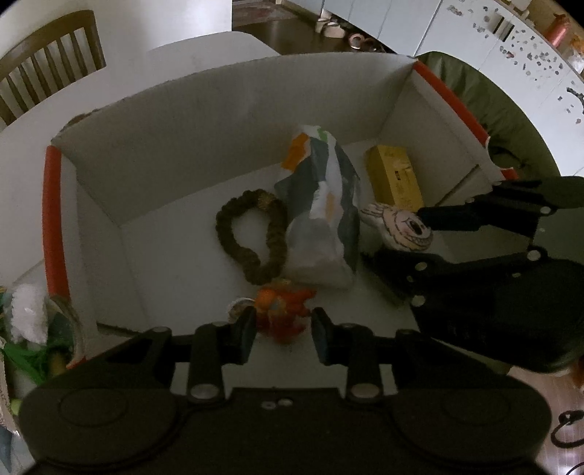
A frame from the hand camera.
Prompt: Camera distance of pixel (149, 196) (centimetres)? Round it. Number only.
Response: 19

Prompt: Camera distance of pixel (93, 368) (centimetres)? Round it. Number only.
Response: 6

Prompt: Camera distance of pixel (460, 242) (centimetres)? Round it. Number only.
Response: 21

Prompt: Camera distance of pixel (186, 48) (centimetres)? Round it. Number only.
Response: 30

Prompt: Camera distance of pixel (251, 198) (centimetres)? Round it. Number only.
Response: 21

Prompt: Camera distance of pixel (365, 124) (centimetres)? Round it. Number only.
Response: 23

